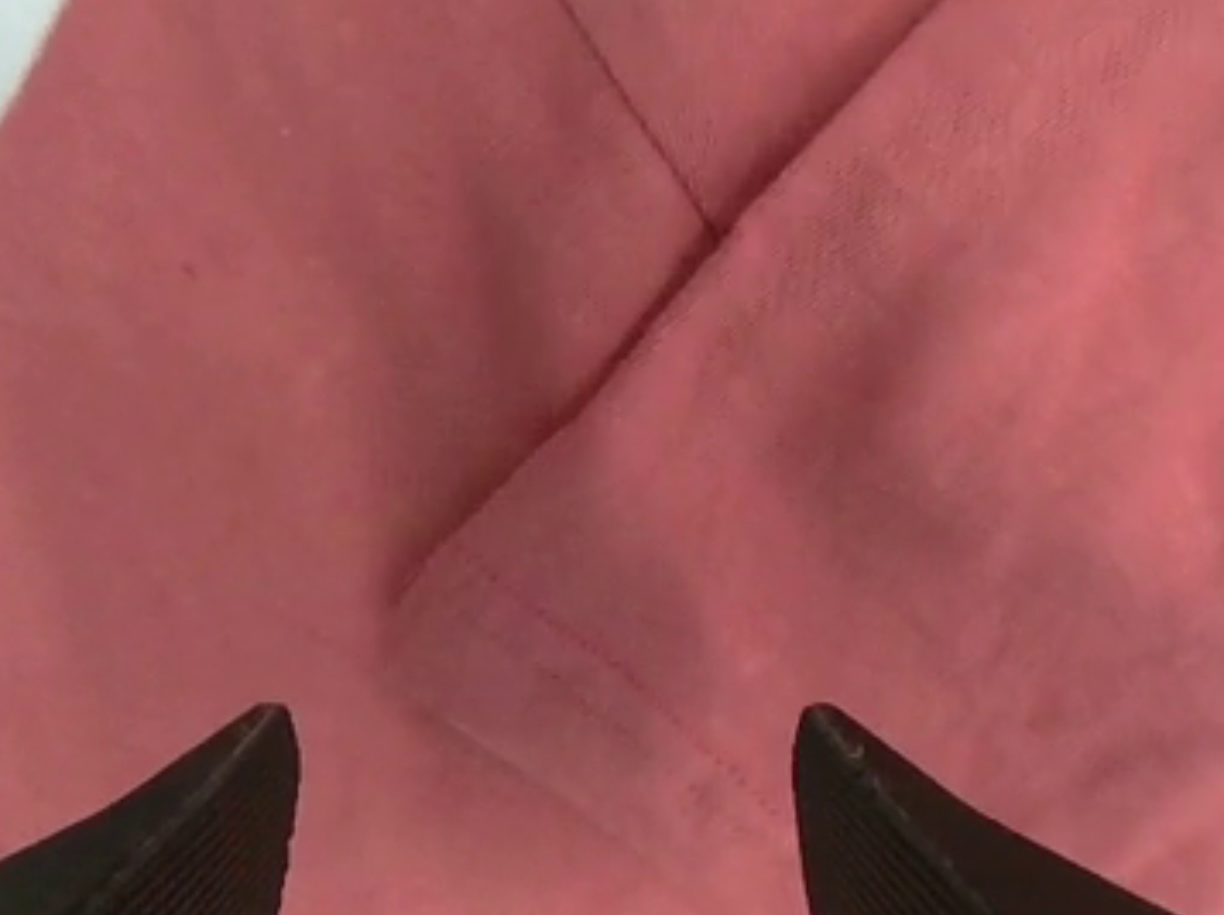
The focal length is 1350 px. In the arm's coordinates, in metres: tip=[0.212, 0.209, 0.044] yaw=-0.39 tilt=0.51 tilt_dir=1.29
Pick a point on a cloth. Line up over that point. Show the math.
Cloth: at (958, 234)
Where the gripper would land: (559, 618)
Gap right in the image ≈ 0.047 m
Gap up in the image ≈ 0.052 m
Image right, in the arm's axes = (cos(yaw), sin(yaw)) = (cos(-0.39), sin(-0.39)) = (0.925, -0.380)
Image up, in the arm's axes = (-sin(yaw), cos(yaw)) = (0.380, 0.925)
Move = gap right × image right + gap up × image up = 0.047 × (0.925, -0.380) + 0.052 × (0.380, 0.925) = (0.063, 0.030) m
New position = tip + move = (0.212, 0.209) + (0.063, 0.030) = (0.275, 0.239) m
Length of the move = √(0.063² + 0.030²) = 0.070 m
Already lined up (within 0.02 m)? 0.070 ≥ 0.02, so no
